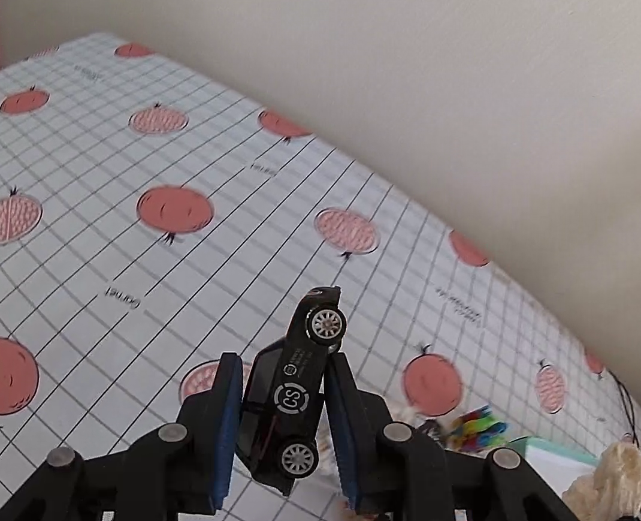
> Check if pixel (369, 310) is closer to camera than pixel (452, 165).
yep
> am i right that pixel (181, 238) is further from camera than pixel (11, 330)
yep
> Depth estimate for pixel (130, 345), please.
9 inches
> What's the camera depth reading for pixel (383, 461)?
3 inches
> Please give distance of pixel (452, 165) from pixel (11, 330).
21 inches
